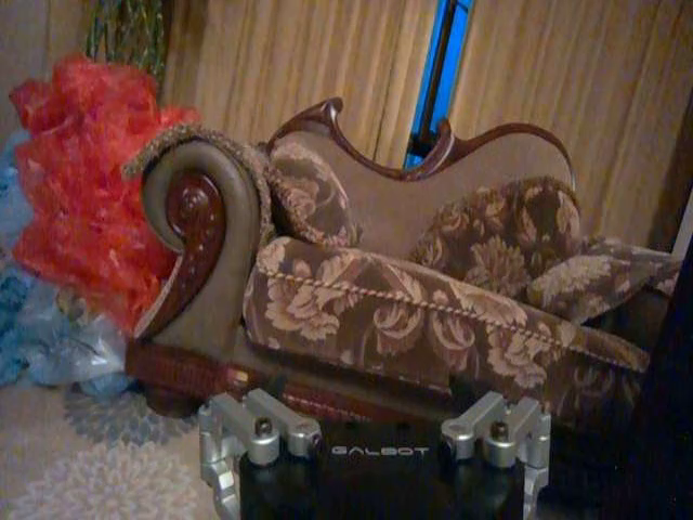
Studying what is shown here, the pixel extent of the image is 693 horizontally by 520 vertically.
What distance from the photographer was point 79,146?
114.1 centimetres

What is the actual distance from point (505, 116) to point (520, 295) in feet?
4.25

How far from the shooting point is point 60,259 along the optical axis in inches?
37.06

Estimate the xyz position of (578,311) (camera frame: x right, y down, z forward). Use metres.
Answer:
(0.827, 0.133, 1.278)

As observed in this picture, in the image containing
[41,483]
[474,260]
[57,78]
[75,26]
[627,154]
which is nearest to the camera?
[41,483]

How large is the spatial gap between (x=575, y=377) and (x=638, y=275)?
522mm

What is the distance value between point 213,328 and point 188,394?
0.535 ft

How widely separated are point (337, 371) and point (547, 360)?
600mm

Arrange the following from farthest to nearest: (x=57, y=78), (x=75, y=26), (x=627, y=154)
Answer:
(x=627, y=154), (x=75, y=26), (x=57, y=78)

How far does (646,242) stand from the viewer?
262.9cm

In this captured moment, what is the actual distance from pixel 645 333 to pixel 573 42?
74.66 inches

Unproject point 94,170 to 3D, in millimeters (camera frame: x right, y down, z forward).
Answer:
(-831, -223, 1128)

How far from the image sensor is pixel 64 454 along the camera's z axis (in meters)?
0.81

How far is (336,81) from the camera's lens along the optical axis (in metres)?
2.31

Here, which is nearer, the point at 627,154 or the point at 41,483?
the point at 41,483

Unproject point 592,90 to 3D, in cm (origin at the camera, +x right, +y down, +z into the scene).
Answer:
(172.2, -92.5, 250.4)

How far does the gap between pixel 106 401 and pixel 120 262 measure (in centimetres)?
29.7

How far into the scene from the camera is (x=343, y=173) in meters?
1.78

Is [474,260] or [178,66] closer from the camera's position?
[474,260]

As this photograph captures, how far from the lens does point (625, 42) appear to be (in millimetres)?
2482

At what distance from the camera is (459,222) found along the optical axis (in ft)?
5.26

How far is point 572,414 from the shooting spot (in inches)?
39.64

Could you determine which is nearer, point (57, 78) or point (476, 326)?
point (476, 326)
